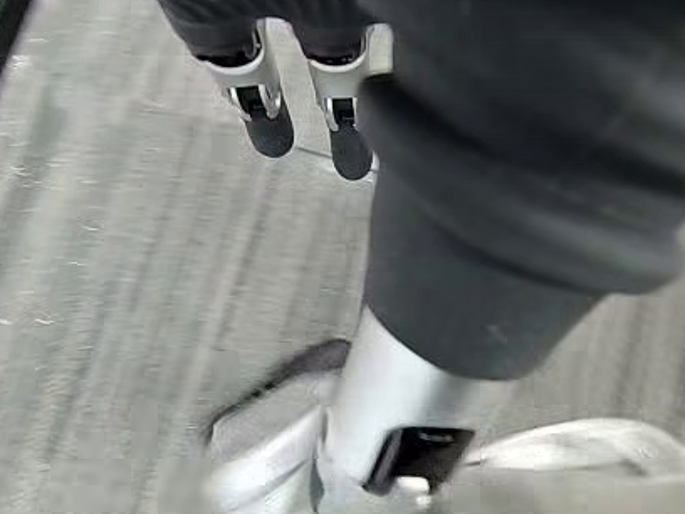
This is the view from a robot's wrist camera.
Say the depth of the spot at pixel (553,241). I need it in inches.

It's roughly 2.7 in from the lens.

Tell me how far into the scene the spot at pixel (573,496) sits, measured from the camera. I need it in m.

I'd say 0.173 m.

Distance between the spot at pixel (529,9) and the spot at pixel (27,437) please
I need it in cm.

69.1 cm or so.

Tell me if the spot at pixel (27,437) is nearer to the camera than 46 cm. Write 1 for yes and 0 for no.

0

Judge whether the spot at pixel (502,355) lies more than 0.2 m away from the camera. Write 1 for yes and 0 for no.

0

